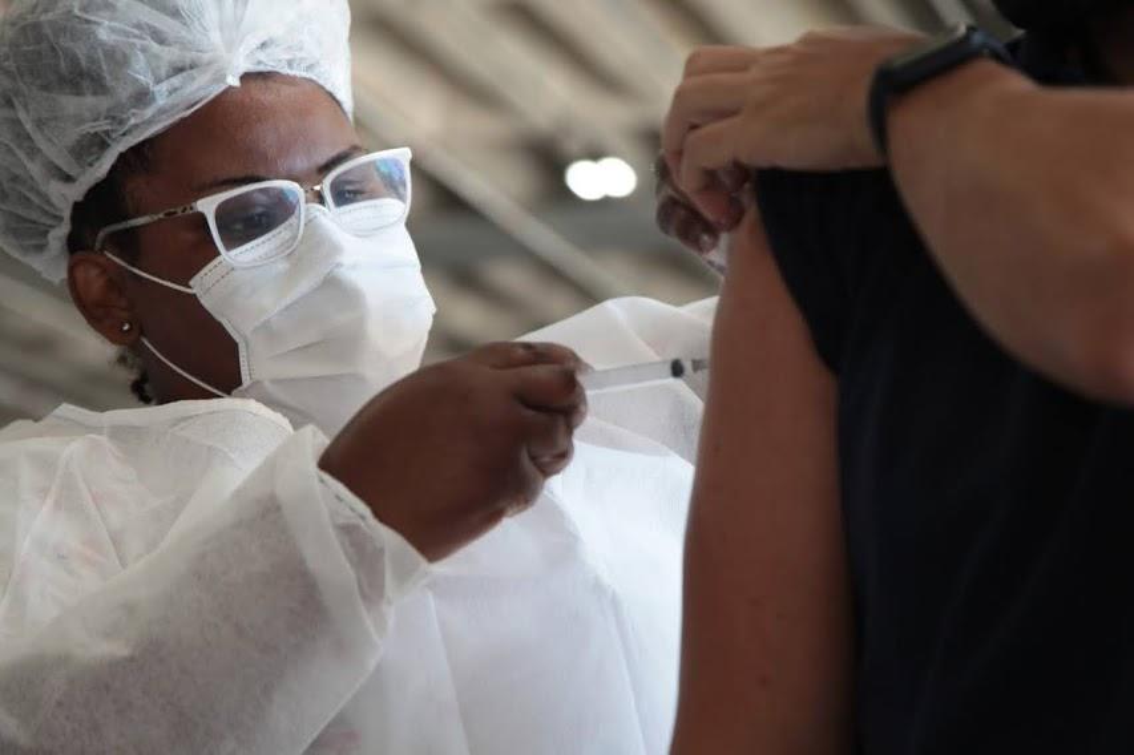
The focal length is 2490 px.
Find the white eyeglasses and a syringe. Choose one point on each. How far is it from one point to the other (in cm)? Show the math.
White eyeglasses: at (286, 209), depth ≈ 127.3 cm
Syringe: at (640, 375), depth ≈ 117.5 cm
Gap in the image plane ≈ 19.7 cm
Depth gap = 127.3 - 117.5 = 9.8 cm
Straight-line distance = √(gap in the image plane² + depth gap²) = √(19.7² + 9.8²) = 22.0 cm
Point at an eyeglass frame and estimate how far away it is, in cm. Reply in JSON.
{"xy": [305, 192], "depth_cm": 127.8}
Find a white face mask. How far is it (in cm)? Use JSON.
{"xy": [321, 322], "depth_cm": 127.5}
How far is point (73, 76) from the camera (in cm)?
130.8
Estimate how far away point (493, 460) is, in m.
1.056
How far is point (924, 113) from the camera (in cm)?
80.6
